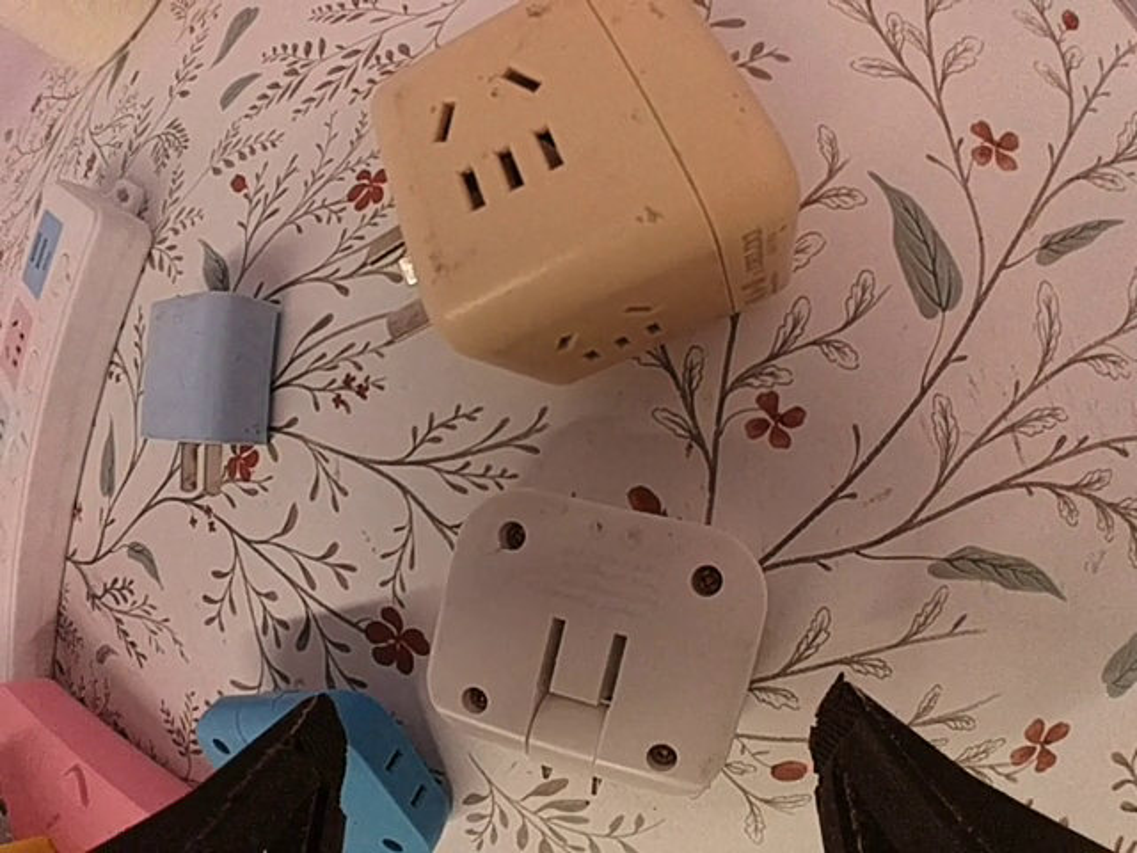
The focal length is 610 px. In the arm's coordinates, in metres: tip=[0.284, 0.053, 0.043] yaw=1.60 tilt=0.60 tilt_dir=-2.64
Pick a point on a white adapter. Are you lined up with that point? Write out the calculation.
White adapter: at (599, 637)
Spot straight below the gripper: (604, 699)
Gap right in the image ≈ -0.002 m
Gap up in the image ≈ 0.012 m
Image right, in the arm's axes = (cos(yaw), sin(yaw)) = (cos(1.60), sin(1.60)) = (-0.029, 1.000)
Image up, in the arm's axes = (-sin(yaw), cos(yaw)) = (-1.000, -0.029)
Move = gap right × image right + gap up × image up = -0.002 × (-0.029, 1.000) + 0.012 × (-1.000, -0.029) = (-0.012, -0.002) m
Target = tip + move = (0.284, 0.053) + (-0.012, -0.002) = (0.272, 0.051) m
Length of the move = √((-0.012)² + (-0.002)²) = 0.012 m
Lined up (within 0.02 m)? 0.012 < 0.02, so yes
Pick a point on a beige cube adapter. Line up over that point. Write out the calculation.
Beige cube adapter: at (578, 178)
Spot straight below the gripper: (604, 699)
Gap right in the image ≈ 0.008 m (measured parallel to the ground, though from here the point appears left of the landing spot)
Gap up in the image ≈ 0.084 m
Image right, in the arm's axes = (cos(yaw), sin(yaw)) = (cos(1.60), sin(1.60)) = (-0.029, 1.000)
Image up, in the arm's axes = (-sin(yaw), cos(yaw)) = (-1.000, -0.029)
Move = gap right × image right + gap up × image up = 0.008 × (-0.029, 1.000) + 0.084 × (-1.000, -0.029) = (-0.084, 0.006) m
Target = tip + move = (0.284, 0.053) + (-0.084, 0.006) = (0.200, 0.059) m
Length of the move = √((-0.084)² + 0.006²) = 0.084 m
Lined up already (within 0.02 m)? 0.084 ≥ 0.02, so no
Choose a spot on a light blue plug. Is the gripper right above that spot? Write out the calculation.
Light blue plug: at (205, 391)
Spot straight below the gripper: (604, 699)
Gap right in the image ≈ -0.106 m
Gap up in the image ≈ 0.066 m
Image right, in the arm's axes = (cos(yaw), sin(yaw)) = (cos(1.60), sin(1.60)) = (-0.029, 1.000)
Image up, in the arm's axes = (-sin(yaw), cos(yaw)) = (-1.000, -0.029)
Move = gap right × image right + gap up × image up = -0.106 × (-0.029, 1.000) + 0.066 × (-1.000, -0.029) = (-0.063, -0.108) m
Target = tip + move = (0.284, 0.053) + (-0.063, -0.108) = (0.221, -0.055) m
Length of the move = √((-0.063)² + (-0.108)²) = 0.125 m
Lined up (within 0.02 m)? 0.125 ≥ 0.02, so no
